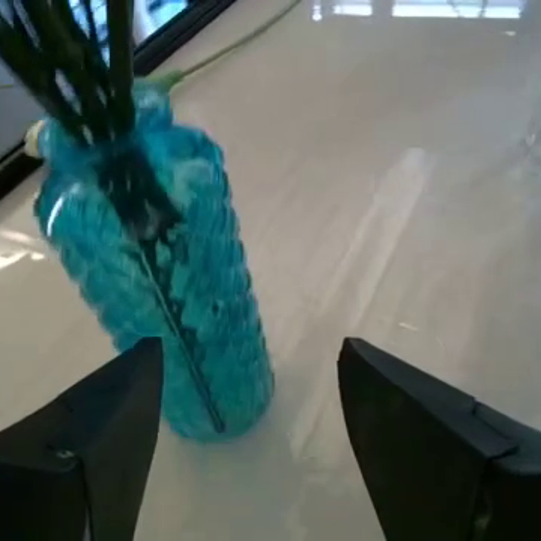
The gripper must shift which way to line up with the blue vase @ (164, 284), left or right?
Left.
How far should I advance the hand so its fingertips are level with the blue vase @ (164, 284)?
1.9 cm.
